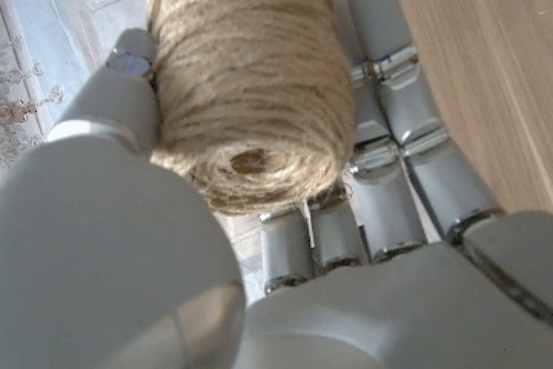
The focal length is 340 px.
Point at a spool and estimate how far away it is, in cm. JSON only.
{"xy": [246, 40], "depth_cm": 8.7}
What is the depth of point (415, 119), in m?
0.104
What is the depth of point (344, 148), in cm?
9.6
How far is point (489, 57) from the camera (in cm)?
38.0
